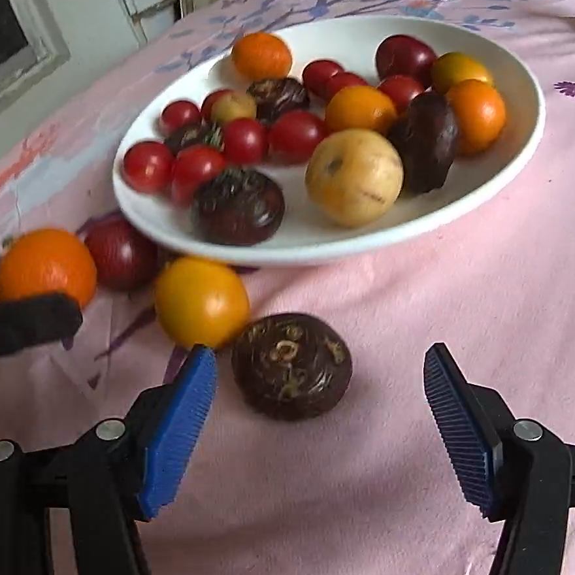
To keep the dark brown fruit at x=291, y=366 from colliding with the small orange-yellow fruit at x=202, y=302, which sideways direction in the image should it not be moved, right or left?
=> Left
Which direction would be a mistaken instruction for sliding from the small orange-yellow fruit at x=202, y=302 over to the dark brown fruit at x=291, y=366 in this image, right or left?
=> Left
